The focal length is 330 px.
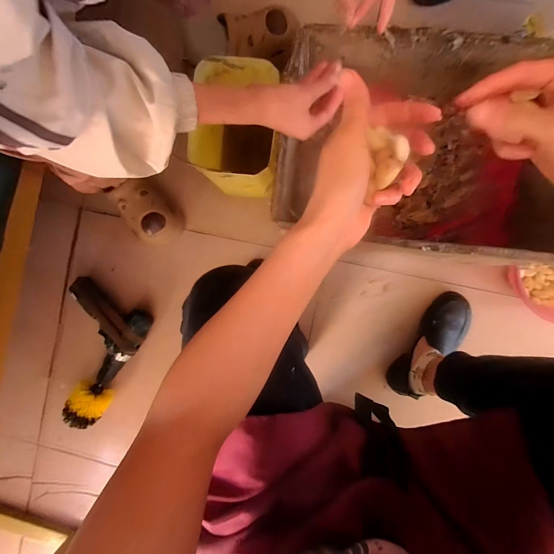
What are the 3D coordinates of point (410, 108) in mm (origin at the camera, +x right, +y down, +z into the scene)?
(103, -130, 254)

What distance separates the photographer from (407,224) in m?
0.68

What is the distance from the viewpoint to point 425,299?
71.6 cm

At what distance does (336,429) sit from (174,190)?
1.885 feet

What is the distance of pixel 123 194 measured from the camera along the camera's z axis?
70.0 cm

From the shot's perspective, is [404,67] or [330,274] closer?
[404,67]

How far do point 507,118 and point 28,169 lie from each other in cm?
50.2

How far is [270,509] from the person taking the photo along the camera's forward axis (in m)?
0.35

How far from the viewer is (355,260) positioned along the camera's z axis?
72.8 cm

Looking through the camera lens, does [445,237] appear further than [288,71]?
Yes

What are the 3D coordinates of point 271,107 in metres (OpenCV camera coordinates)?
(-0.007, -0.191, 0.371)

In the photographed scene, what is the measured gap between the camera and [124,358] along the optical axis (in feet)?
2.40

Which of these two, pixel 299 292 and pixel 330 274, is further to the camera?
pixel 330 274

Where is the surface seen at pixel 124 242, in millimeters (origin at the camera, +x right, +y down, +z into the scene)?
(-341, -77, 736)

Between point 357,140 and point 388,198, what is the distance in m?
0.05

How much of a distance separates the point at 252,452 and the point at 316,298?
449 mm

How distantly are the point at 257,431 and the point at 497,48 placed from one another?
2.066ft

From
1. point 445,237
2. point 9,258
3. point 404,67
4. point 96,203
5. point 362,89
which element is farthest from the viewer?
point 96,203

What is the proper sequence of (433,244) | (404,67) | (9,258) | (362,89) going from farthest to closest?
(404,67) > (433,244) > (9,258) > (362,89)

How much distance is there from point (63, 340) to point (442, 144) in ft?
3.23

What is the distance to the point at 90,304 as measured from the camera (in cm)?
75.2

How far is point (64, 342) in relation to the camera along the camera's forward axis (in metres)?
0.83

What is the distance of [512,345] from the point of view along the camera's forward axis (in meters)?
0.60
